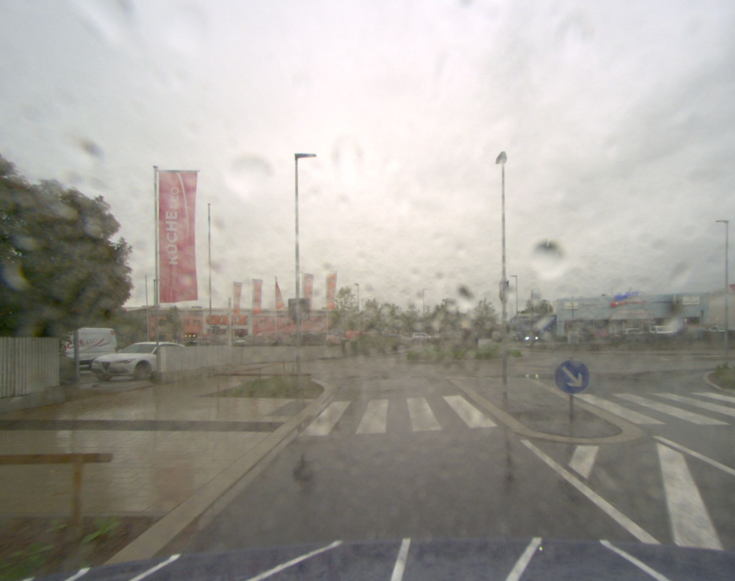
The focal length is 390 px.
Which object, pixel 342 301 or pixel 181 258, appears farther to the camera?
pixel 342 301

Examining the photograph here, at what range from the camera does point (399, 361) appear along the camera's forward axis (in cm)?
2704

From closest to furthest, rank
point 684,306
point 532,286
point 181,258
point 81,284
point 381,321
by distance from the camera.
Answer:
point 81,284
point 181,258
point 532,286
point 684,306
point 381,321

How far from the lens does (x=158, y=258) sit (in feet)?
52.0

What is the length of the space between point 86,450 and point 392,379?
37.2 ft

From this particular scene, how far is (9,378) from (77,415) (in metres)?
1.46

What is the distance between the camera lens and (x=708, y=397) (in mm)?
8485

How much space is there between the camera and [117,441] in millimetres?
6758

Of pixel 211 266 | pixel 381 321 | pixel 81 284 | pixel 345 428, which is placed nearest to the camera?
pixel 345 428

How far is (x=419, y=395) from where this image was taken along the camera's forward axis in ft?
36.3

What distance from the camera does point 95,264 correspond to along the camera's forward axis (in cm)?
966

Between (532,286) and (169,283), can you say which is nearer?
(169,283)

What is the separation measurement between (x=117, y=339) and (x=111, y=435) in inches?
719

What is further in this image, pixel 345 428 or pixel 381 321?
pixel 381 321

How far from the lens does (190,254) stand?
15.6 metres

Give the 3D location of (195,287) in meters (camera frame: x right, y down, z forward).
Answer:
(-6.50, -0.02, 15.89)

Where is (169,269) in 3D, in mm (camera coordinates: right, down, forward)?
(-7373, -688, 15804)

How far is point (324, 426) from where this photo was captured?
25.7ft

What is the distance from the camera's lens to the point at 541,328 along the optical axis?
59272 mm

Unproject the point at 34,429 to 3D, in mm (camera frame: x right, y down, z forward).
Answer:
(-6152, 2644, 7627)

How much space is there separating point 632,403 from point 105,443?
1069 centimetres

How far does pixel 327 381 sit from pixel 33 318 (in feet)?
31.3

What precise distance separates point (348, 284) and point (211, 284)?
4998cm
